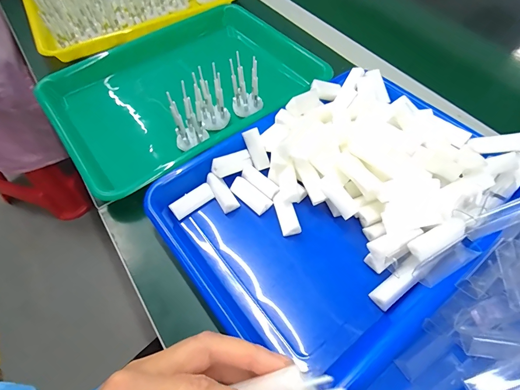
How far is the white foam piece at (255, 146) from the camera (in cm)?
35.0
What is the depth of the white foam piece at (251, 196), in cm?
33.3
